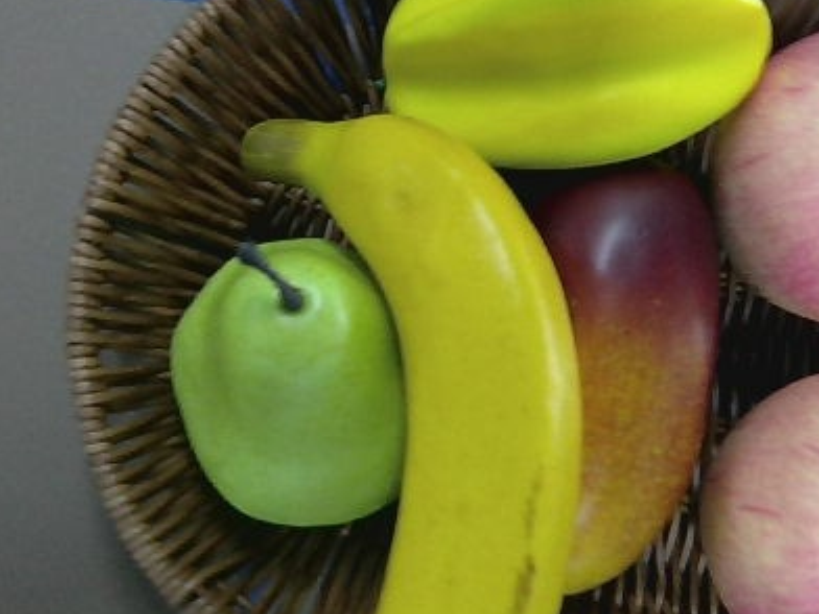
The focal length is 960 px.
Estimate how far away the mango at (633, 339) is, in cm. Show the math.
Physical span: about 8.5 cm
Edges: (622, 177), (649, 545)
Span in the image = sqrt((649 - 622)^2 + (545 - 177)^2) = 369 px
Distance = focal length * physical span / span in the image = 960 * 8.5 / 369 = 22.1 cm
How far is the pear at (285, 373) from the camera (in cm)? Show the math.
Physical span: about 6.4 cm
Edges: (274, 242), (300, 527)
Span in the image = sqrt((300 - 274)^2 + (527 - 242)^2) = 286 px
Distance = focal length * physical span / span in the image = 960 * 6.4 / 286 = 21.5 cm
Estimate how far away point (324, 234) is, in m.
0.266
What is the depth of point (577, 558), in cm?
21.1
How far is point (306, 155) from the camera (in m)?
0.218
